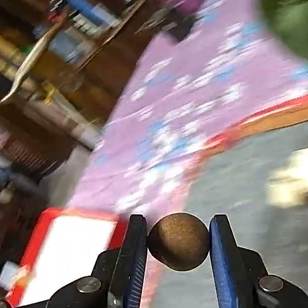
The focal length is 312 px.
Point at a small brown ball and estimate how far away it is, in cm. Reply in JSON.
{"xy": [178, 240], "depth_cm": 11.2}
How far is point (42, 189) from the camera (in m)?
4.002
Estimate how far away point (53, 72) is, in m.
1.145
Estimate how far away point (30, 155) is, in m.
4.007
